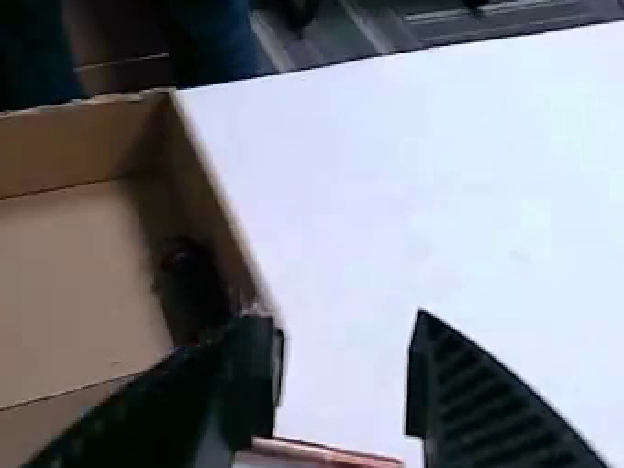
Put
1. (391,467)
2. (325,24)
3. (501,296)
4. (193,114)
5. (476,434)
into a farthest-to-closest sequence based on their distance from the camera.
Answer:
1. (325,24)
2. (193,114)
3. (501,296)
4. (391,467)
5. (476,434)

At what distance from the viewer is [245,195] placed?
1.408ft

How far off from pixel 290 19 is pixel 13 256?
1825mm

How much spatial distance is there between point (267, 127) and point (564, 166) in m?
0.171

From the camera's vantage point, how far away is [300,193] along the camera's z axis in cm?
43.4

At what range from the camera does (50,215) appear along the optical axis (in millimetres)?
403

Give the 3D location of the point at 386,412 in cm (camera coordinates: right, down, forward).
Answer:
(3.1, 7.4, 34.6)

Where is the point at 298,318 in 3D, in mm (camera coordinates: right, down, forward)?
(-6, 38, 376)

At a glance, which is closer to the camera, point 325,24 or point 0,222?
point 0,222

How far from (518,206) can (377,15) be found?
5.983 ft

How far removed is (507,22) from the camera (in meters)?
2.212

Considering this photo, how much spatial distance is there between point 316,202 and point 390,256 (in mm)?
50

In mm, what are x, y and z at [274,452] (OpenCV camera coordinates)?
(-14, 83, 319)

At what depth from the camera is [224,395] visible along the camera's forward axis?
11.6cm

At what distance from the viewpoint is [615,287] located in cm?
40.7

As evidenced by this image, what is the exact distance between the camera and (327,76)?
0.511 metres

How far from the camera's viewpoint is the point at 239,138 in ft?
1.512

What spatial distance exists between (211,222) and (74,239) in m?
0.075

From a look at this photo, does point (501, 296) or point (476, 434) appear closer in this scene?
point (476, 434)

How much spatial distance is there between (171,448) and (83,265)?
0.297 metres

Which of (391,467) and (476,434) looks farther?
(391,467)

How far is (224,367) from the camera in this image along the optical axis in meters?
0.118

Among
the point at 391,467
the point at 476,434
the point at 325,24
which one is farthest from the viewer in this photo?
the point at 325,24
